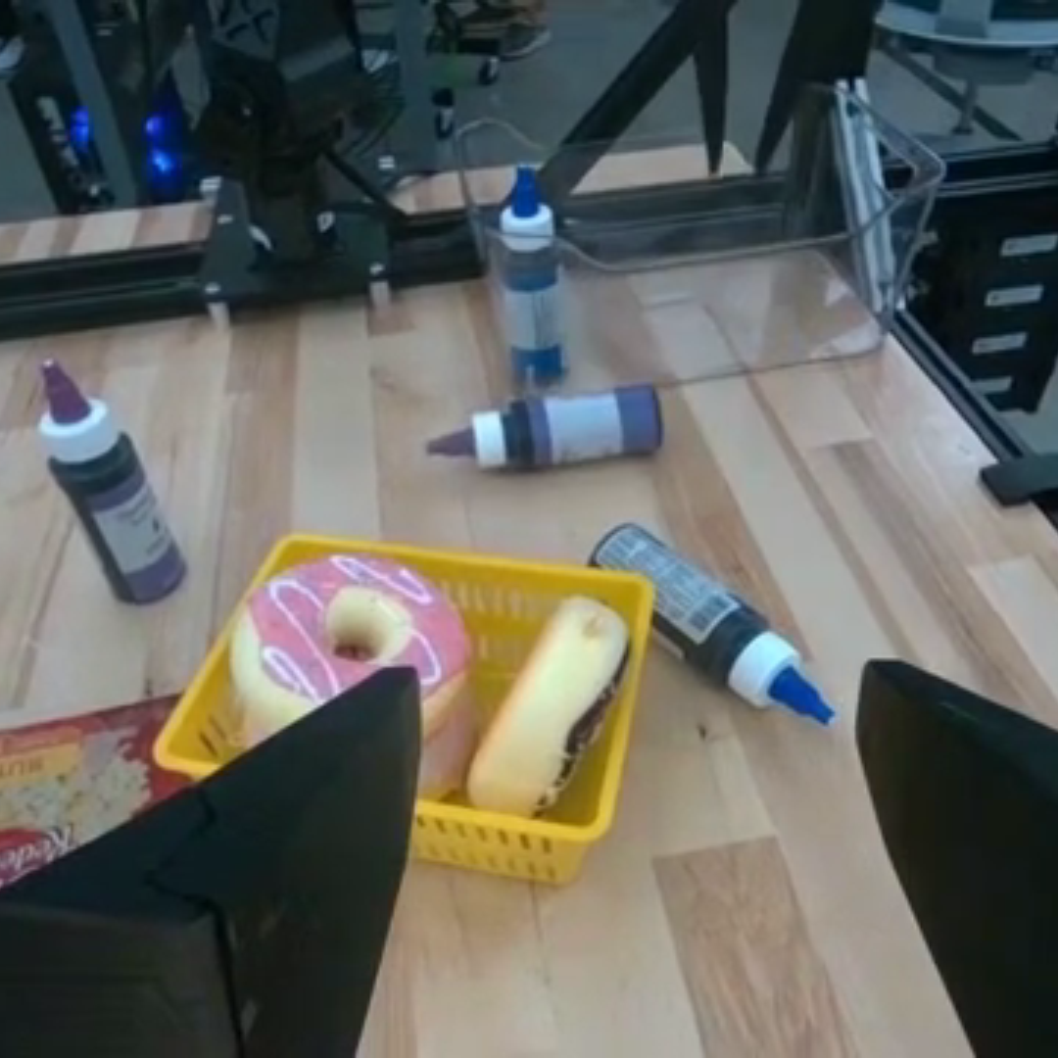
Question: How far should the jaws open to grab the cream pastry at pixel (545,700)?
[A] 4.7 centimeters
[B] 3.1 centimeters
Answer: B

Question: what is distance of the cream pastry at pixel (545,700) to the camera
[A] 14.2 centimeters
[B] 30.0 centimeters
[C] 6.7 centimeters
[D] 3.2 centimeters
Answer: B

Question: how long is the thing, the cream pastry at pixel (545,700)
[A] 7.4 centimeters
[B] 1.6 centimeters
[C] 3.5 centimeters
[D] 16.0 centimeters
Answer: A

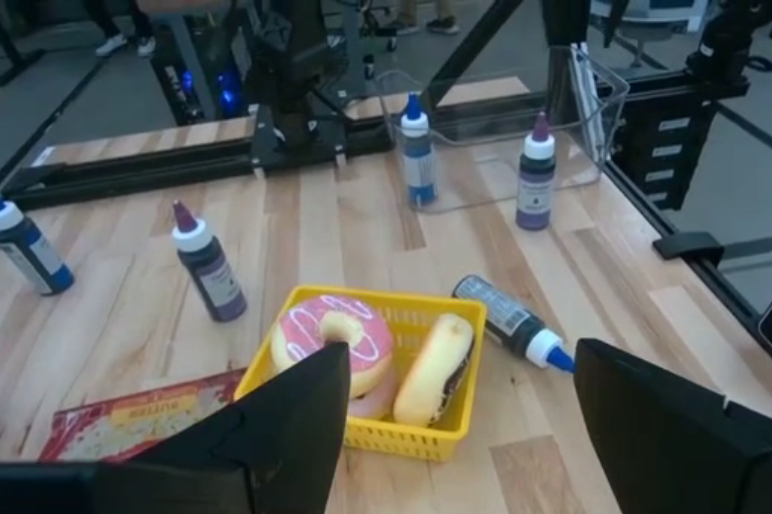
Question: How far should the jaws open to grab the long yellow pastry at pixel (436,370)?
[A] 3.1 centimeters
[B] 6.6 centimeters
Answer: A

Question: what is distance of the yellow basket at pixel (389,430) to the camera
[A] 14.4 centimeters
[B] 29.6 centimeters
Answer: B

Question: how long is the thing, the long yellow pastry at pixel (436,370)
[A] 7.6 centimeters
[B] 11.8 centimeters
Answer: A

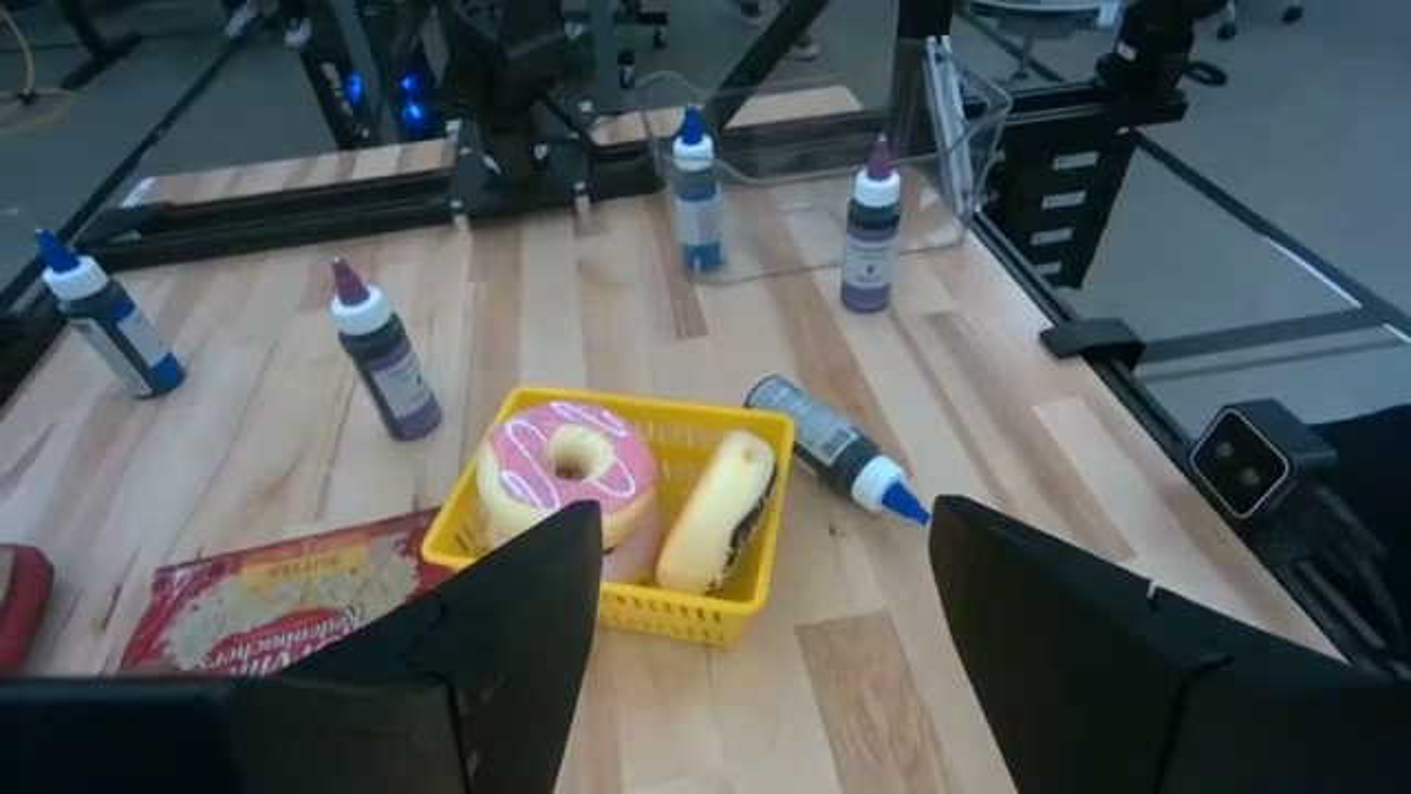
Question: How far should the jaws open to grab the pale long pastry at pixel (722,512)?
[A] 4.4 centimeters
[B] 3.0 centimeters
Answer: B

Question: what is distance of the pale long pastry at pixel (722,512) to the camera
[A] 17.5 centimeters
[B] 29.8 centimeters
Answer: B

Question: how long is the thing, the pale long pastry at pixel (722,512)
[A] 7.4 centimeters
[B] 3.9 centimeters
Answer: A

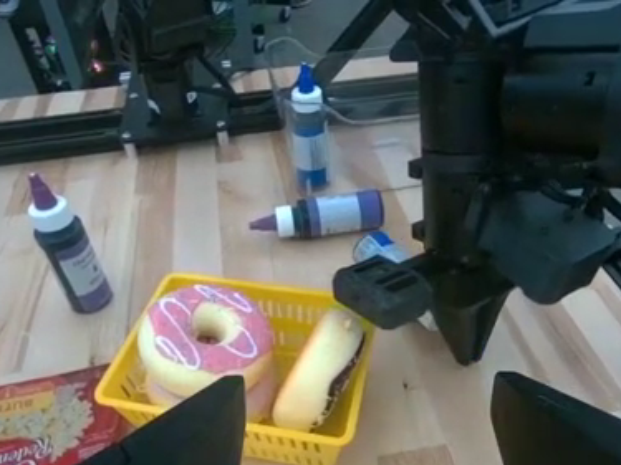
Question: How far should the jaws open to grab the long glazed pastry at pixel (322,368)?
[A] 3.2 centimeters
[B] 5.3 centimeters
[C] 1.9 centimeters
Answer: A

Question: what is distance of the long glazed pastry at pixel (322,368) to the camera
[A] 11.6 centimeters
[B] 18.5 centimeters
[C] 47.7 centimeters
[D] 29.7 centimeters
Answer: D

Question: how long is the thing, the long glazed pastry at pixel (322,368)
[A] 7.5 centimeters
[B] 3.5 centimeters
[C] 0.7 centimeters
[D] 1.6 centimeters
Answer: A

